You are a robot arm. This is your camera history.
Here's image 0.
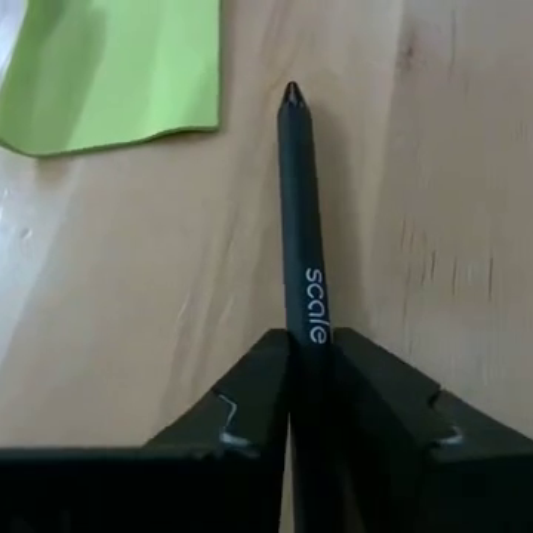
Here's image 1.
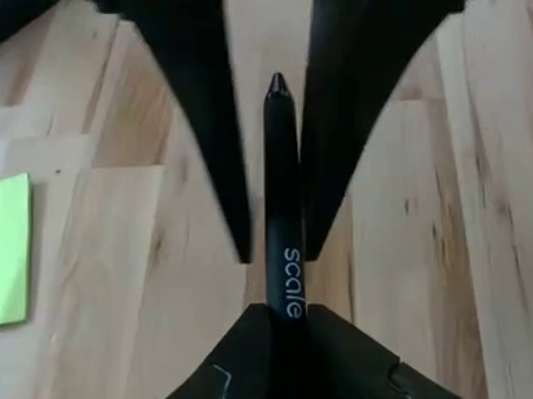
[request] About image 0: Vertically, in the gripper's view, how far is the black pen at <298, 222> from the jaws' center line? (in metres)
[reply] Approximately 0.029 m up.
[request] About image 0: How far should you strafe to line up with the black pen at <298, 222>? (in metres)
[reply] For the black pen at <298, 222>: 0.005 m to the left.
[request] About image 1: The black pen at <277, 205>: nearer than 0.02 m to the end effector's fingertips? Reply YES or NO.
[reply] NO
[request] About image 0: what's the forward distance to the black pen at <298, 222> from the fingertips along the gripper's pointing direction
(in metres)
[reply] About 0.008 m along the axis.
